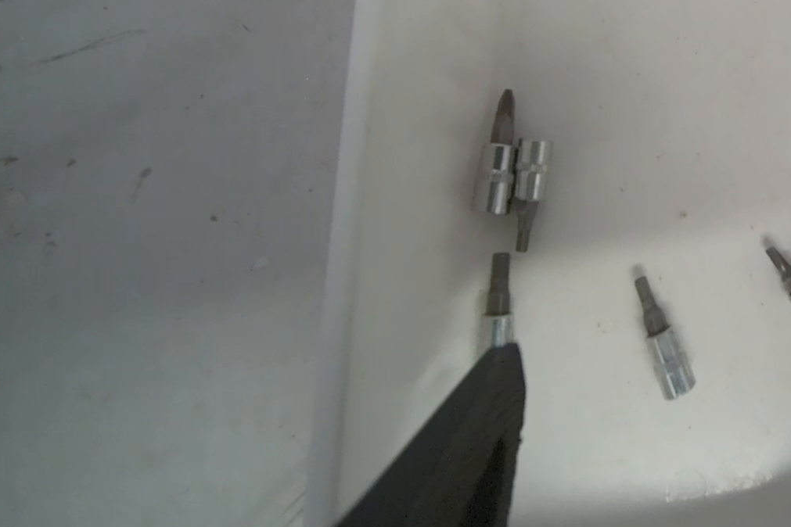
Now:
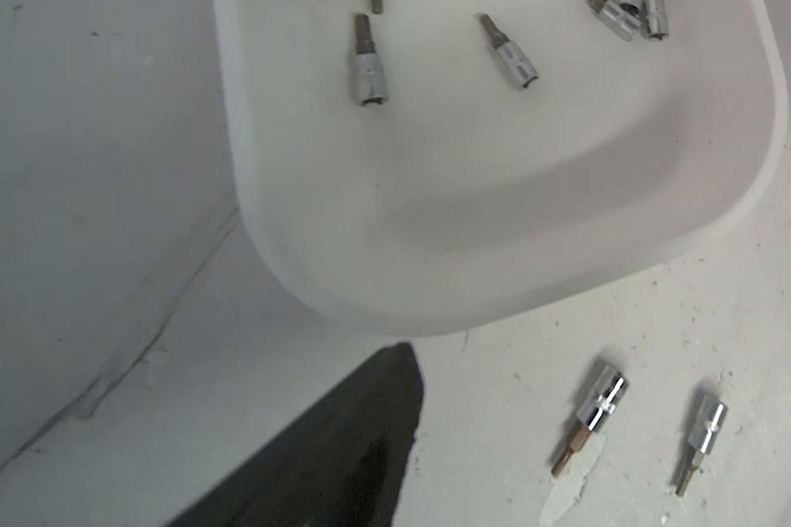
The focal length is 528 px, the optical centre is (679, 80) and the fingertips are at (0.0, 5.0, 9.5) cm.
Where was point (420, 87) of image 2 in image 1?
[553, 356]
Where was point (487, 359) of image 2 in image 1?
out of view
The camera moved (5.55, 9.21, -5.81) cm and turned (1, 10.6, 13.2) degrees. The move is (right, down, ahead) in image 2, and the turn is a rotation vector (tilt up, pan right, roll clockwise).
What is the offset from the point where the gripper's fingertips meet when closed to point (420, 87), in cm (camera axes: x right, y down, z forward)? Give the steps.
Same point in image 1: (553, 356)
Lens distortion: small
Corrected for the turn = (553, 356) rotated by (-1, -10.6, -13.2) degrees = (517, 417)
Parallax in y = 417 − 87 = 330 px
Pixels from centre = 417 − 80 = 337 px
Depth = (focal length × move down − pixels from centre × move ahead) / parallax = (528 × 9.21 − 337 × (-5.81)) / 330 = (4862.88 − (-1957.97)) / 330 = 6820.85 / 330 = 20.7 cm
Right of the camera = (x − centre x) × depth / focal length = (420 − 679) × 20.7 / 528 = -10.2 cm
Down from the camera = (y − centre y) × depth / focal length = (87 − 80) × 20.7 / 528 = 0.3 cm
From the fingertips = (right, down, depth) − fingertips = (-10.2, 0.3, 20.7) − (0.0, 5.0, 9.5) = (-10.2, -4.7, 11.2) cm
Between the fingers? no
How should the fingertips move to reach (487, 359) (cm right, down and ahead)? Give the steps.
Same point in image 1: out of view, so can't triangulate
Depth by eye ≈ 20.0 cm
Right of the camera ≈ -7.3 cm
Down from the camera ≈ 9.9 cm
From the fingertips = (right, down, depth) − fingertips = (-7.3, 9.9, 20.0) − (0.0, 5.0, 9.5) = (-7.3, 4.9, 10.5) cm
Between the fingers? no
